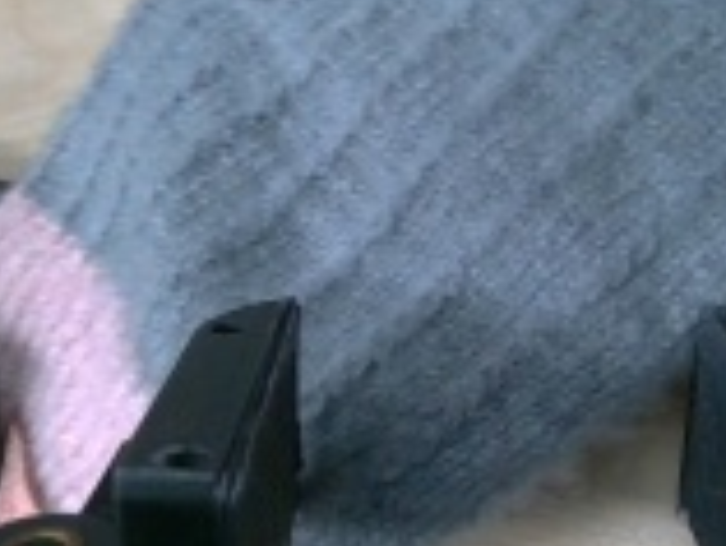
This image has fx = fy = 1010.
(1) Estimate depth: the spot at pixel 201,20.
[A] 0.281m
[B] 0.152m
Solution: B
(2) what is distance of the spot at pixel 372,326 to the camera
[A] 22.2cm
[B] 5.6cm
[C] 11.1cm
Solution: C
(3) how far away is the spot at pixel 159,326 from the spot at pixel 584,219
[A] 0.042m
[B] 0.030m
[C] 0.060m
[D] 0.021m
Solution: C
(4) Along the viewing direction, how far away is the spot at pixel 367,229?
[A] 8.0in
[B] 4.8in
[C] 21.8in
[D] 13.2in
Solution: B
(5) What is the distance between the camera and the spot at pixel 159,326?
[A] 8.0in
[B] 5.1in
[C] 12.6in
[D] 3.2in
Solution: B
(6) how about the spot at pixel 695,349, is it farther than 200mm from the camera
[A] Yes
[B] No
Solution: B
